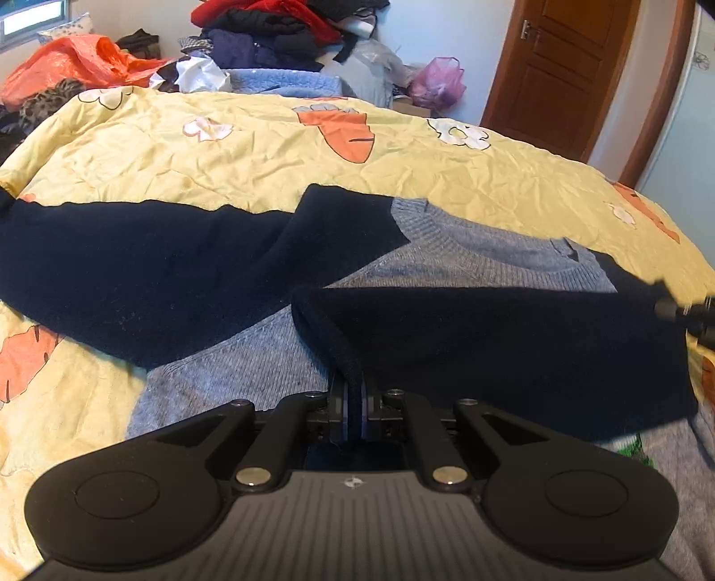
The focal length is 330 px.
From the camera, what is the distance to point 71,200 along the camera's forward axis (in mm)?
224

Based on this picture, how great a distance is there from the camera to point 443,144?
37.9cm

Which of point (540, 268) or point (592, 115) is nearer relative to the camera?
point (540, 268)

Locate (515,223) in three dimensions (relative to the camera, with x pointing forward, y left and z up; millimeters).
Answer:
(291, -158, 71)

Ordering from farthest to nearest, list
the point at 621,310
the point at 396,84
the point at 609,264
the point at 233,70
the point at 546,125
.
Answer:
1. the point at 546,125
2. the point at 396,84
3. the point at 233,70
4. the point at 609,264
5. the point at 621,310

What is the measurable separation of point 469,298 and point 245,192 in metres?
0.191

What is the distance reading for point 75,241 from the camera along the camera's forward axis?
18.7 centimetres

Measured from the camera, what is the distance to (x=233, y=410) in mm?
87

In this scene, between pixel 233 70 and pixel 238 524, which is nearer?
pixel 238 524

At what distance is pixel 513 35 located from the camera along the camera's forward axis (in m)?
1.364

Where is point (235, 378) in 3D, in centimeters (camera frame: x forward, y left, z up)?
(14.5, 5.4, -3.8)

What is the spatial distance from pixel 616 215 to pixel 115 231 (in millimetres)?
595

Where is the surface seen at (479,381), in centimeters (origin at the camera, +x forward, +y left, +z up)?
(15.5, -6.4, -4.2)

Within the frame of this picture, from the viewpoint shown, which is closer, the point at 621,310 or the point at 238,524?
the point at 238,524

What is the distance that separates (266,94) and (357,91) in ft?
3.488

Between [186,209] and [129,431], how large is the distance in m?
0.167

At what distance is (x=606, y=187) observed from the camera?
0.435m

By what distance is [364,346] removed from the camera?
0.160 m

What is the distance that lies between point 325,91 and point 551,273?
54.3cm

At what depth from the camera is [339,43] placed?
49.71 inches

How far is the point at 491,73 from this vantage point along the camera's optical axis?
1.612 meters

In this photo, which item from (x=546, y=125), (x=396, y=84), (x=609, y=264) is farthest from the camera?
(x=546, y=125)
